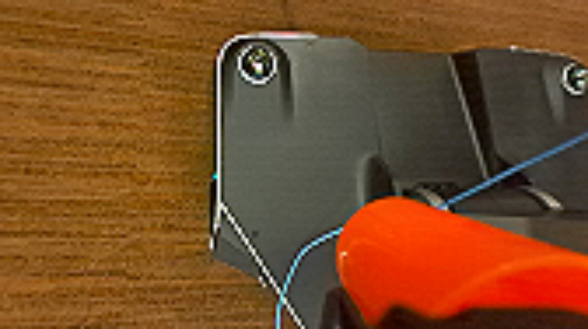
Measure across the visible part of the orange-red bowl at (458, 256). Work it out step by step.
True span ≈ 8.8 cm
Endpoints: (337, 263), (568, 251)
Span in the image = √((568 - 337)² + (263 - 251)²) = 231 px
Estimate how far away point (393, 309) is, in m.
0.100
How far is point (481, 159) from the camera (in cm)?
51.1
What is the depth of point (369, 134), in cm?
45.6
